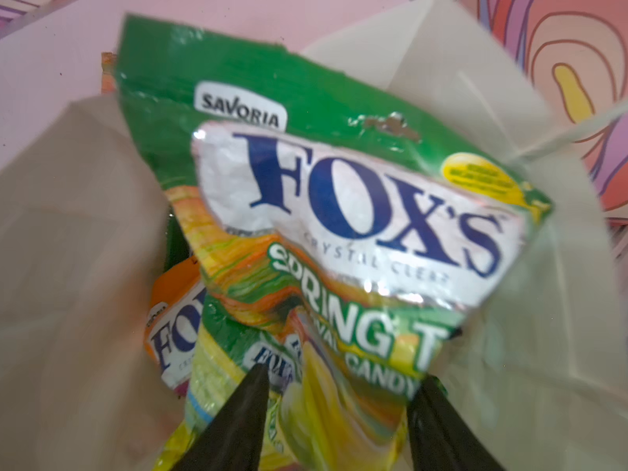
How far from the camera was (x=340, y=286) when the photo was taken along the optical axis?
0.214 feet

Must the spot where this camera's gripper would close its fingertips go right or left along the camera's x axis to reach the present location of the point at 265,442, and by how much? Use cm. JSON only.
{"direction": "left", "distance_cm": 2.6}

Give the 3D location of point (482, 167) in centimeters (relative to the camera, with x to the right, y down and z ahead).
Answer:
(5.3, -2.0, 7.8)

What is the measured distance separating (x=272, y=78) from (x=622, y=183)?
543 millimetres

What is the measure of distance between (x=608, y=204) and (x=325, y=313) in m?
0.565

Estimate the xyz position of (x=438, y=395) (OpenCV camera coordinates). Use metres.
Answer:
(0.036, 0.043, 0.075)

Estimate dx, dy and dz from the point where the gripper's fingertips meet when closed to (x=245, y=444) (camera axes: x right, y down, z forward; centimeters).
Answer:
(-2.5, 0.5, -1.9)

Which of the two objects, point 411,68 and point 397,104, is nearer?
point 397,104

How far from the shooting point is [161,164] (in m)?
0.075

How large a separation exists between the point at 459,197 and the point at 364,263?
34 millimetres

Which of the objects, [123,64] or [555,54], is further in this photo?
[555,54]

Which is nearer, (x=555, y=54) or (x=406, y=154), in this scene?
(x=406, y=154)

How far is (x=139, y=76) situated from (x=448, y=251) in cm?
8.9

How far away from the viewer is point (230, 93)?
0.236ft

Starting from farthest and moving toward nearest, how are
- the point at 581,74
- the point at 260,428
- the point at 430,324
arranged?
the point at 581,74
the point at 260,428
the point at 430,324

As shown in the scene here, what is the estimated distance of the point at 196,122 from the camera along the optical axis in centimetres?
7.0

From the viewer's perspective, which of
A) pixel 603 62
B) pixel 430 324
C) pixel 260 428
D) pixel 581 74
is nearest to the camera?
pixel 430 324

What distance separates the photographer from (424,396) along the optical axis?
76mm

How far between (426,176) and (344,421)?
7.4 cm

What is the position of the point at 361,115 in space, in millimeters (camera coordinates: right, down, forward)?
(14, -33, 75)

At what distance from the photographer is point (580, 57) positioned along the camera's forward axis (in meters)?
0.312

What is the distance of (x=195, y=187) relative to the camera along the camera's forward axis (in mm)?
75

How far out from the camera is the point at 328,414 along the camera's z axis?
0.284 feet

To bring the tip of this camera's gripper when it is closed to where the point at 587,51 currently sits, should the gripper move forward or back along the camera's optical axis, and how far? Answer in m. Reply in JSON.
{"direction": "forward", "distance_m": 0.209}

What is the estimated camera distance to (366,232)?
0.210 ft

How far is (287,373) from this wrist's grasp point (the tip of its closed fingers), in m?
0.023

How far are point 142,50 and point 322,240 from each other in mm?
65
